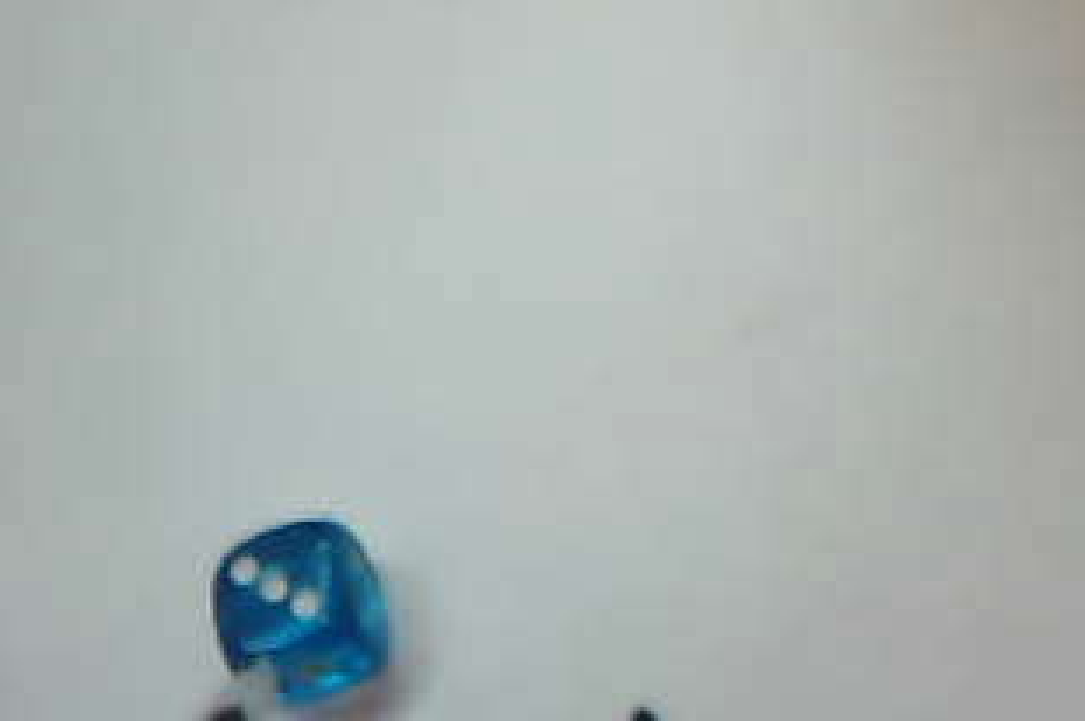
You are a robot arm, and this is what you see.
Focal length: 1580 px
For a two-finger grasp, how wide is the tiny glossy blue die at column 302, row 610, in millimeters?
15 mm
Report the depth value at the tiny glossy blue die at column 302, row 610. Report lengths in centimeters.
12.9 cm
